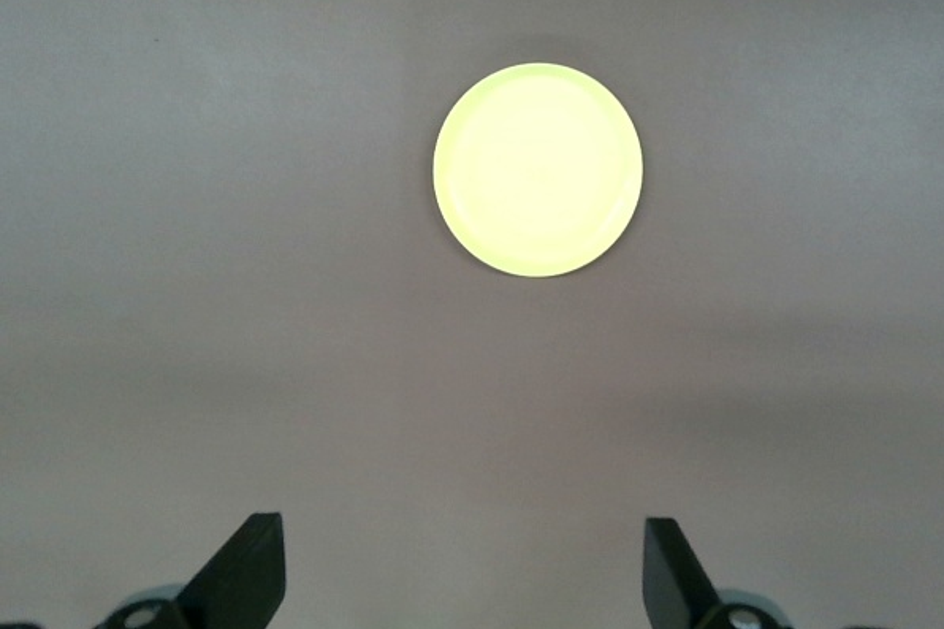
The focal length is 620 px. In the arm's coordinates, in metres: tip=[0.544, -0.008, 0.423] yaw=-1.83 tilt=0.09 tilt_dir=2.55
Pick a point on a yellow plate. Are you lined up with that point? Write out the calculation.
Yellow plate: at (536, 157)
Where the gripper would land: (507, 284)
Gap right in the picture ≈ 0.027 m
Gap up in the picture ≈ 0.116 m
Picture right, in the arm's axes = (cos(yaw), sin(yaw)) = (cos(-1.83), sin(-1.83)) = (-0.256, -0.967)
Picture up, in the arm's axes = (-sin(yaw), cos(yaw)) = (0.967, -0.256)
Move = gap right × picture right + gap up × picture up = 0.027 × (-0.256, -0.967) + 0.116 × (0.967, -0.256) = (0.105, -0.056) m
Goal = tip + move = (0.544, -0.008) + (0.105, -0.056) = (0.649, -0.064) m
Distance to move = √(0.105² + (-0.056)²) = 0.119 m
Lined up (within 0.02 m)? 0.119 ≥ 0.02, so no
